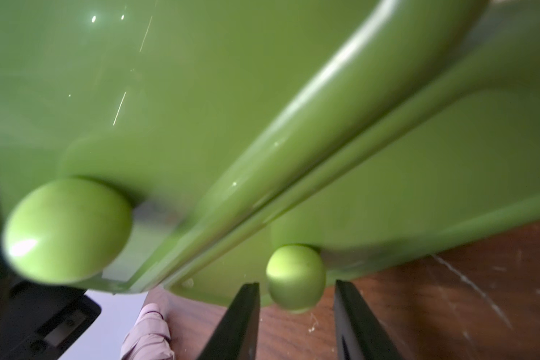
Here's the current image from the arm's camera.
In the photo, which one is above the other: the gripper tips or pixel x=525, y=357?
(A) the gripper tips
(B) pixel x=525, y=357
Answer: A
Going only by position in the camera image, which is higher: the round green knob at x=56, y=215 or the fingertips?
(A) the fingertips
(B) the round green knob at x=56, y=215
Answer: B
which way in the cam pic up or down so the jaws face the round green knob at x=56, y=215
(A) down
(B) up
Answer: B
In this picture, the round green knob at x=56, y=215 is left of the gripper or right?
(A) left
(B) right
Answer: A
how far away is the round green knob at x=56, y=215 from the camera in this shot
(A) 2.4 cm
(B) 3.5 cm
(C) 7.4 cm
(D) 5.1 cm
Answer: D
